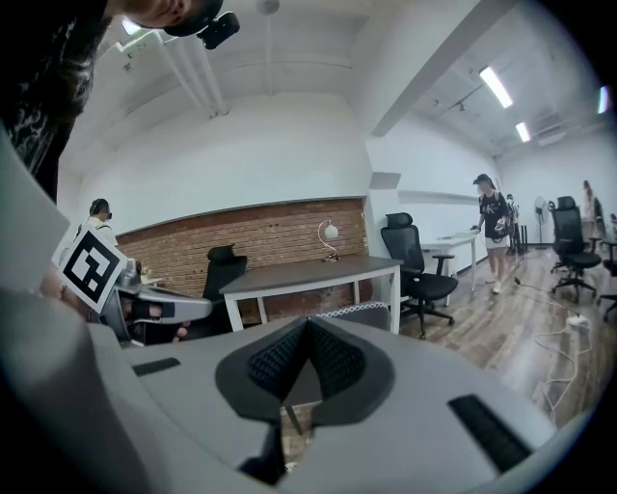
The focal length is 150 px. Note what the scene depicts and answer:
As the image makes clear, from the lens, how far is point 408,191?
1.558 metres

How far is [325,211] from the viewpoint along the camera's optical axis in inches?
61.94

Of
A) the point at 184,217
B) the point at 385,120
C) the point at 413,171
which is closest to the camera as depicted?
the point at 385,120

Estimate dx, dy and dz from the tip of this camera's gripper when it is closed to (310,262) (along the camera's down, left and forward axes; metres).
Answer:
(0.115, -0.032, 1.245)

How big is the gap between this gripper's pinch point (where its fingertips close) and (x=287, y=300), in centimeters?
153.6

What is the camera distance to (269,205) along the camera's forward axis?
57.65 inches

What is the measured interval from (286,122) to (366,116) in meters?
0.921

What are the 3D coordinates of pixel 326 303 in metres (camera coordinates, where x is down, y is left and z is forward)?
(0.665, -0.206, 1.574)

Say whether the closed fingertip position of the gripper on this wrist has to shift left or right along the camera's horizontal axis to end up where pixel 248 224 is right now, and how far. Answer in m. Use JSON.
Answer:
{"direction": "left", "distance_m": 0.632}

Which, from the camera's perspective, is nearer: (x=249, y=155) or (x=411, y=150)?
(x=249, y=155)

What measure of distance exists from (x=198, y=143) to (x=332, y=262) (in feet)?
6.629

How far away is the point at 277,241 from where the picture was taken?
1512 mm

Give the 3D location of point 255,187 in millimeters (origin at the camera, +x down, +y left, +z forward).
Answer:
(-578, 525, 1355)

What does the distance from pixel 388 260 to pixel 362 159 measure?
3.762 ft

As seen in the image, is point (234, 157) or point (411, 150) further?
point (411, 150)

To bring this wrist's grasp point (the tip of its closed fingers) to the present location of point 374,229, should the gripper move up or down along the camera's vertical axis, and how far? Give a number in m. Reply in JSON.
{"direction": "up", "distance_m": 0.224}

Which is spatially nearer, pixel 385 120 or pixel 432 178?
pixel 385 120

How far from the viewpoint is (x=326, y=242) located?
157.8 cm

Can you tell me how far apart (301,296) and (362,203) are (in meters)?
1.282

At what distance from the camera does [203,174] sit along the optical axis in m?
1.275

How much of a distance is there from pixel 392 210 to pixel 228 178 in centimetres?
181.4

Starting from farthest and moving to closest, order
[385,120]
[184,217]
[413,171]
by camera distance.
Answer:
1. [413,171]
2. [184,217]
3. [385,120]

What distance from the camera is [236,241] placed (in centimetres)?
145.8

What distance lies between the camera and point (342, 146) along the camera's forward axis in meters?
1.454

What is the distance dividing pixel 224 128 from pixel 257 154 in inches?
24.13

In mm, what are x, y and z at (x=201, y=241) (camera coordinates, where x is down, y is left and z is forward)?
(-37, 1197, 1403)

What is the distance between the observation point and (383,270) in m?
0.850
